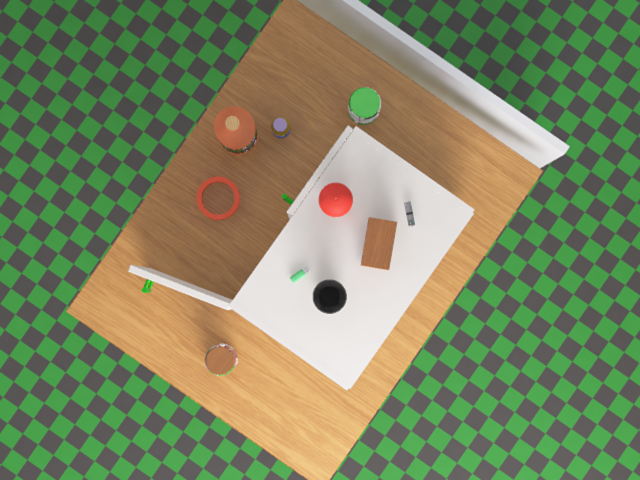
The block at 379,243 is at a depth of 3.58 m.
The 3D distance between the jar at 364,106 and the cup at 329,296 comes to 0.52 m.
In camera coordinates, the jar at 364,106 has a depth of 3.94 m.
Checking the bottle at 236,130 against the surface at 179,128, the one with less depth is the bottle at 236,130.
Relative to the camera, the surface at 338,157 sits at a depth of 3.64 m.
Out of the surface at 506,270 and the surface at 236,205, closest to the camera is the surface at 236,205.
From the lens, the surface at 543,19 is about 5.01 m away.
